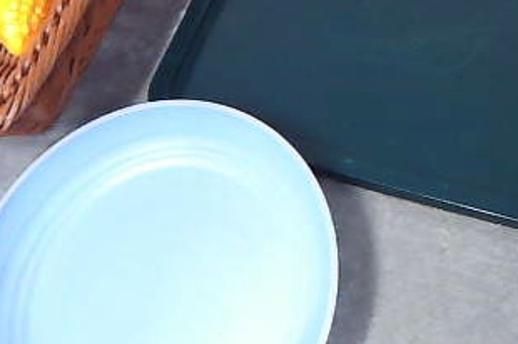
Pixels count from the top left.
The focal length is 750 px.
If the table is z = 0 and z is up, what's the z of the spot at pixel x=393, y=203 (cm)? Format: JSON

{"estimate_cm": 0.0}

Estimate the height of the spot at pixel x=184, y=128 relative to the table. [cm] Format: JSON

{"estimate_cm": 1.8}

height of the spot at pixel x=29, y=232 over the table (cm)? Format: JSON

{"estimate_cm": 1.7}

